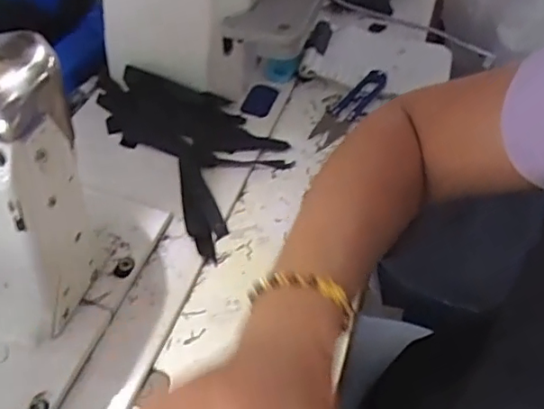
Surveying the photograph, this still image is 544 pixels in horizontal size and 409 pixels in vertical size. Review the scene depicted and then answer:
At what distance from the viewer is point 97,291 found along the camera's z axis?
39.3 cm

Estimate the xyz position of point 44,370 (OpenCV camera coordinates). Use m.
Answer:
(-0.140, 0.102, 0.354)

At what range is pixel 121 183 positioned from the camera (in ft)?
1.543

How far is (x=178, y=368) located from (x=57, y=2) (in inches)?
17.50

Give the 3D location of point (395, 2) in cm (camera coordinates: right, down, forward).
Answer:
(14.4, -23.6, 68.3)

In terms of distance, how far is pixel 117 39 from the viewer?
1.566 feet

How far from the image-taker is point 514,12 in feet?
2.193

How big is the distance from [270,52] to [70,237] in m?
0.225

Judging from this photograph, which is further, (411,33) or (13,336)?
(411,33)

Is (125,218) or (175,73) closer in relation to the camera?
(125,218)

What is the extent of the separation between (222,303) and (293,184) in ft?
0.426

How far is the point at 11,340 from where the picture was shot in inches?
14.22

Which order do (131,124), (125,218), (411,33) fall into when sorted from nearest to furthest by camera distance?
1. (125,218)
2. (131,124)
3. (411,33)

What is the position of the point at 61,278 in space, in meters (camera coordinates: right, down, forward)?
(-0.131, 0.046, 0.357)

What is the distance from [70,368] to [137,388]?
44mm

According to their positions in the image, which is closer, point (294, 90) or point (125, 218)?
point (125, 218)

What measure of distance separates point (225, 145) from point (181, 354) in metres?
0.200

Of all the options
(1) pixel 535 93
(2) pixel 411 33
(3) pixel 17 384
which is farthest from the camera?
(2) pixel 411 33

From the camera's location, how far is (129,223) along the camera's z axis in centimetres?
43.7

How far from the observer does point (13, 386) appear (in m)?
0.346

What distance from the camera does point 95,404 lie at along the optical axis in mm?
349

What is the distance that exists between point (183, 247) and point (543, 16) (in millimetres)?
489

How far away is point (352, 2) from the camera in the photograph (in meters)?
0.674
